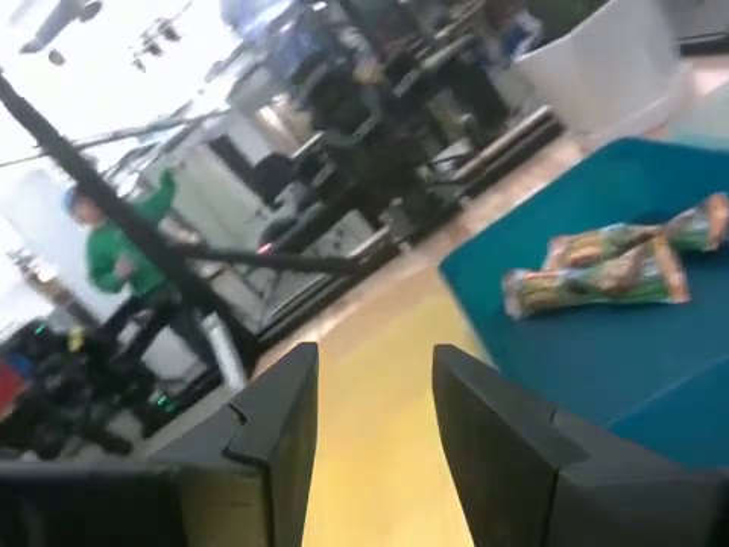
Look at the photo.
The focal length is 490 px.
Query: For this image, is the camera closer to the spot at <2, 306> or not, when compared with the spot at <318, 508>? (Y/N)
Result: N.
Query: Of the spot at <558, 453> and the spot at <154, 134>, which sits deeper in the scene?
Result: The spot at <154, 134>.
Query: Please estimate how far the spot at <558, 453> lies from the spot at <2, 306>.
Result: 299.9 centimetres or so.
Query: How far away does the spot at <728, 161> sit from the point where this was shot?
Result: 31.9 centimetres from the camera.
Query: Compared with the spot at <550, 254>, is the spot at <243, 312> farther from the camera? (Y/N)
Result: Y.
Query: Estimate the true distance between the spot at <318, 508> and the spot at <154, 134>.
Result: Just about 249.8 centimetres.
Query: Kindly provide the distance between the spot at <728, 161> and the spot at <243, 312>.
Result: approx 66.9 centimetres
